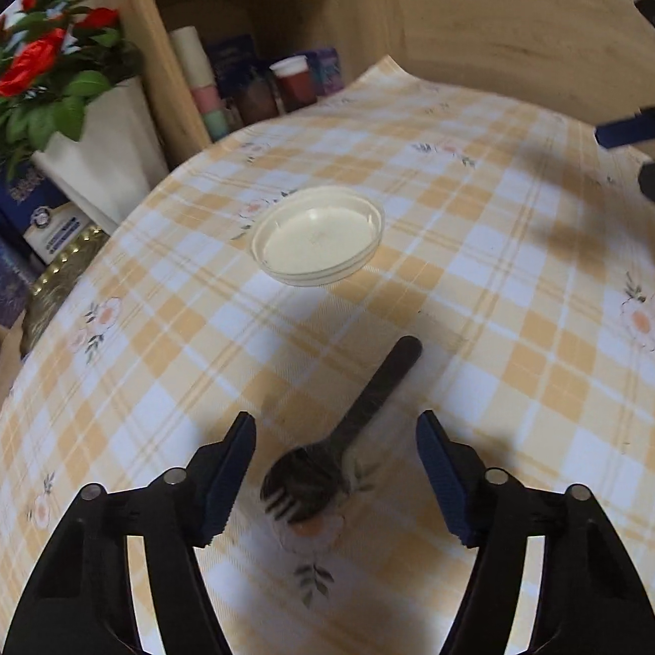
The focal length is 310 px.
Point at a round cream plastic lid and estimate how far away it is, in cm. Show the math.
Location: (317, 233)
Endpoints: (250, 242), (382, 227)
Span in the image = √((382 - 250)² + (242 - 227)²) = 133 px
True span ≈ 9.0 cm
Depth = focal length × true span / span in the image = 310 × 9.0 / 133 = 21.0 cm
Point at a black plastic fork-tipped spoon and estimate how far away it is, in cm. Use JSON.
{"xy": [306, 478], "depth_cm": 12.3}
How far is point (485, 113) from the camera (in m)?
0.317
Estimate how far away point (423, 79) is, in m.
0.467
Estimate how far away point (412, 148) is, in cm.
26.3
